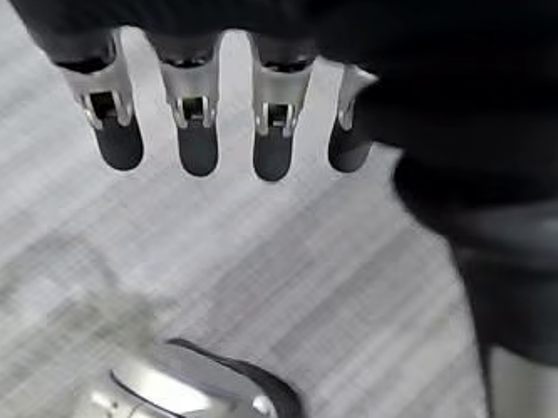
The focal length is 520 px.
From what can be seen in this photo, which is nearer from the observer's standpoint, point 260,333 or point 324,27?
point 324,27

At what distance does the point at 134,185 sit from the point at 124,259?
0.272ft

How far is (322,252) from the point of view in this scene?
0.612 meters

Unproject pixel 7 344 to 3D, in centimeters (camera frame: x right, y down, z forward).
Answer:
(-28.5, 14.3, 52.9)

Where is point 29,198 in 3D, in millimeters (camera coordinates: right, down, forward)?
(-269, -10, 559)

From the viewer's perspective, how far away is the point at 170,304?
56.5 centimetres

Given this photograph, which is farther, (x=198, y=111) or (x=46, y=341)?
(x=46, y=341)

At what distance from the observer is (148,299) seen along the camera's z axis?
561 mm

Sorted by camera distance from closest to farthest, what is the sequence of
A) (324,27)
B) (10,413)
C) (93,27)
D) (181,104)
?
(324,27)
(93,27)
(181,104)
(10,413)

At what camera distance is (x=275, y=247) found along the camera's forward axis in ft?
1.970

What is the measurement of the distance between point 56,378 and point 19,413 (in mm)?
50

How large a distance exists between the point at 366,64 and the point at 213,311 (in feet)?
1.765

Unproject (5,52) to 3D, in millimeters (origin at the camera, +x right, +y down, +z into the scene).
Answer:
(-291, -164, 569)

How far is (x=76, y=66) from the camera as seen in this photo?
0.138 metres

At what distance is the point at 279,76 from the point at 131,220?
462 mm

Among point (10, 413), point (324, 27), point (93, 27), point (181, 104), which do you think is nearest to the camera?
point (324, 27)

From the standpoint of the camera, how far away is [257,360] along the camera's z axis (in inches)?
22.65

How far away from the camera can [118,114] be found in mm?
163

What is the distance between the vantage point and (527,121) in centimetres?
3.8

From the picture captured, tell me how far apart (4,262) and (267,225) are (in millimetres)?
287

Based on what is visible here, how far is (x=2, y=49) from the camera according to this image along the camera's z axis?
568mm

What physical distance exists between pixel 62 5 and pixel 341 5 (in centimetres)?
5.3
